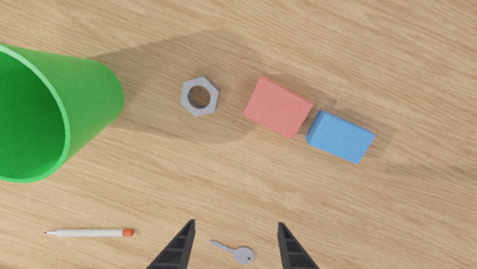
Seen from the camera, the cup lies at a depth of 8.9 inches.
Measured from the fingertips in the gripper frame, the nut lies 1.7 inches left, 2.2 inches up and 4.5 inches forward.
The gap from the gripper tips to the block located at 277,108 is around 4.7 inches.
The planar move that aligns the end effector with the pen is 6.8 inches left and 3.9 inches down.
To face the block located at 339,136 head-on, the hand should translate 3.6 inches right and 1.1 inches up.
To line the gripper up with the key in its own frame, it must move 4.9 inches down.
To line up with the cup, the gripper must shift left.
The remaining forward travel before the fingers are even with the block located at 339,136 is 3.9 inches.
